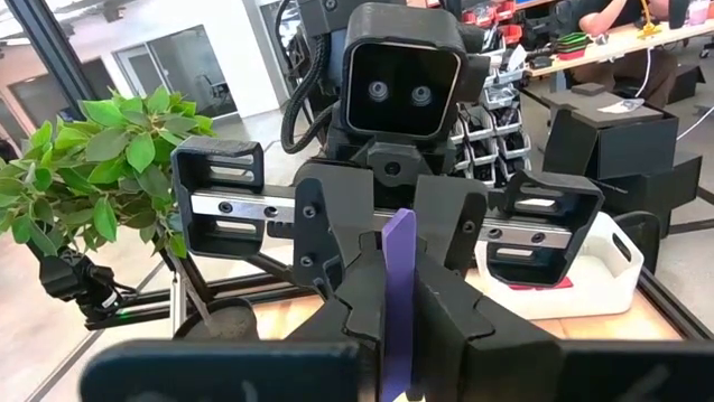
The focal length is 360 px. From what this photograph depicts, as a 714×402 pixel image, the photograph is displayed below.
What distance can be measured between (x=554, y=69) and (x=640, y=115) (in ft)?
2.372

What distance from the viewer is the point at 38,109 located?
398.1cm

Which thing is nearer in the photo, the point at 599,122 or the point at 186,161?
the point at 186,161

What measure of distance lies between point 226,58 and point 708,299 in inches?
198.94

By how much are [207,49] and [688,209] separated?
4983 millimetres

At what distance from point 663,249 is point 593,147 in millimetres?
656

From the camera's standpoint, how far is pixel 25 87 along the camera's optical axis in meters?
3.906

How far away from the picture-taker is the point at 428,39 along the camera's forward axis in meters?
0.135

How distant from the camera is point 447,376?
0.222 feet

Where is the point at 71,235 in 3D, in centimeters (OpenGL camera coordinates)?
(-28.8, -3.5, -36.1)

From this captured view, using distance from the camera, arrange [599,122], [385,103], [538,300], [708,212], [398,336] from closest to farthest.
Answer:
[398,336] < [385,103] < [538,300] < [599,122] < [708,212]

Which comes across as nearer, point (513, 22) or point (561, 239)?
point (561, 239)

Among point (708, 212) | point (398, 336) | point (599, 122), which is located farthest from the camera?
point (708, 212)

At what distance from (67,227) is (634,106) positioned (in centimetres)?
187.9

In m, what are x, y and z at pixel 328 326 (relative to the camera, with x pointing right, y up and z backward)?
(-0.005, -0.021, -0.061)

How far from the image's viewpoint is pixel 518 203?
16.9cm

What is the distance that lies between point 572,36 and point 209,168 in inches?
101.89

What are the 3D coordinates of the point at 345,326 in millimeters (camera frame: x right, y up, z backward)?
(-2, -21, -61)

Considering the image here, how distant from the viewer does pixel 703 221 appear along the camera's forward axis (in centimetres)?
172.8

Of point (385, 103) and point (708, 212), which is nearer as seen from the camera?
point (385, 103)

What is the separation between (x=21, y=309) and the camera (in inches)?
108.82

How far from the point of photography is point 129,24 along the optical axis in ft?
14.240

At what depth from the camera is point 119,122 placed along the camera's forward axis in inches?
14.01
